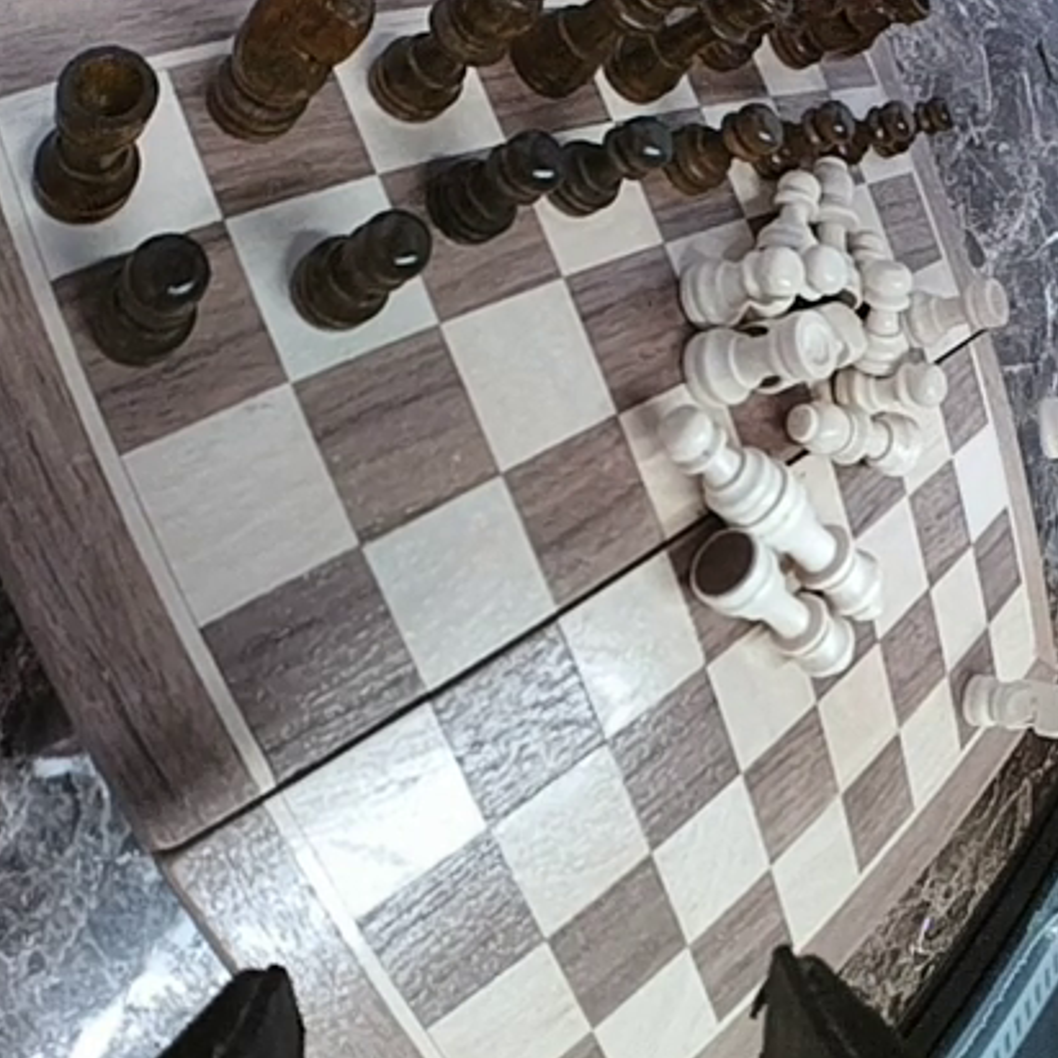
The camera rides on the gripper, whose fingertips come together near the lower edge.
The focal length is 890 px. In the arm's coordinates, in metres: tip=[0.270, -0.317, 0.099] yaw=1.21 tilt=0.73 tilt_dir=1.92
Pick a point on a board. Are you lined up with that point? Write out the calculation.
Board: at (346, 583)
Where the gripper would land if lowered vertically: (334, 870)
Offset right in the picture ≈ 0.004 m
Offset up in the picture ≈ 0.050 m
Picture right, in the arm's axes = (cos(yaw), sin(yaw)) = (cos(1.21), sin(1.21)) = (0.353, 0.936)
Picture up, in the arm's axes = (-sin(yaw), cos(yaw)) = (-0.936, 0.353)
Move = offset right × picture right + offset up × picture up = 0.004 × (0.353, 0.936) + 0.050 × (-0.936, 0.353) = (-0.045, 0.021) m
New position = tip + move = (0.270, -0.317) + (-0.045, 0.021) = (0.225, -0.296) m
Distance to move = √((-0.045)² + 0.021²) = 0.050 m
Lined up (within 0.02 m)? 0.050 ≥ 0.02, so no
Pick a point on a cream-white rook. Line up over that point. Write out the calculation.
Cream-white rook: at (752, 492)
Where the gripper would land if lowered vertically: (334, 870)
Offset right in the picture ≈ 0.084 m
Offset up in the picture ≈ 0.065 m
Picture right, in the arm's axes = (cos(yaw), sin(yaw)) = (cos(1.21), sin(1.21)) = (0.353, 0.936)
Picture up, in the arm's axes = (-sin(yaw), cos(yaw)) = (-0.936, 0.353)
Move = offset right × picture right + offset up × picture up = 0.084 × (0.353, 0.936) + 0.065 × (-0.936, 0.353) = (-0.031, 0.102) m
New position = tip + move = (0.270, -0.317) + (-0.031, 0.102) = (0.239, -0.215) m
Distance to move = √((-0.031)² + 0.102²) = 0.107 m
Already lined up (within 0.02 m)? 0.107 ≥ 0.02, so no
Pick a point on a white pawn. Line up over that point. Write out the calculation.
White pawn: at (734, 577)
Where the gripper would land if lowered vertically: (334, 870)
Offset right in the picture ≈ 0.081 m
Offset up in the picture ≈ 0.048 m
Picture right, in the arm's axes = (cos(yaw), sin(yaw)) = (cos(1.21), sin(1.21)) = (0.353, 0.936)
Picture up, in the arm's axes = (-sin(yaw), cos(yaw)) = (-0.936, 0.353)
Move = offset right × picture right + offset up × picture up = 0.081 × (0.353, 0.936) + 0.048 × (-0.936, 0.353) = (-0.016, 0.093) m
New position = tip + move = (0.270, -0.317) + (-0.016, 0.093) = (0.254, -0.224) m
Distance to move = √((-0.016)² + 0.093²) = 0.094 m
Already lined up (within 0.02 m)? 0.094 ≥ 0.02, so no
